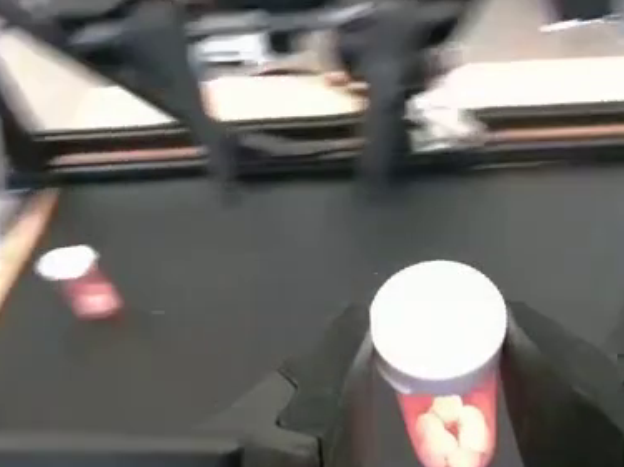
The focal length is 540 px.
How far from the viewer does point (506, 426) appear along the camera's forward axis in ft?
1.098

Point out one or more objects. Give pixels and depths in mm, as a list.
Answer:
- pink bottle [436, 364]: 102 mm

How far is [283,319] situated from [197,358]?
0.068 meters

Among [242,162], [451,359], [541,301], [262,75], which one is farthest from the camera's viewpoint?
[262,75]

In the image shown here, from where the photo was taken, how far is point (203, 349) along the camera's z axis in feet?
1.358

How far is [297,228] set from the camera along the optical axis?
48.4 centimetres

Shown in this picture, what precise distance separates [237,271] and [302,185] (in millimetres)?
112

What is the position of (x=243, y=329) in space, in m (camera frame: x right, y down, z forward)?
(-0.051, 0.074, 0.421)

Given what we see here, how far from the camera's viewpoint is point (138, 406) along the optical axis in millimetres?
391

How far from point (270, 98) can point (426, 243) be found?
0.861 feet

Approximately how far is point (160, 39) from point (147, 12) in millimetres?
11

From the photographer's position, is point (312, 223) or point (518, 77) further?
point (518, 77)

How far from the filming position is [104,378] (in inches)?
16.21

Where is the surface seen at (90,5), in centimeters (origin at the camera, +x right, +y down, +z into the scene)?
(-8.8, -9.2, 22.8)

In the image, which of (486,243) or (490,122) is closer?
(486,243)

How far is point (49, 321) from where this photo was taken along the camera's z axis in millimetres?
457

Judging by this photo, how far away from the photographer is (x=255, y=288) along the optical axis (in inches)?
17.58

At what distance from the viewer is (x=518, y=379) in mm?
86
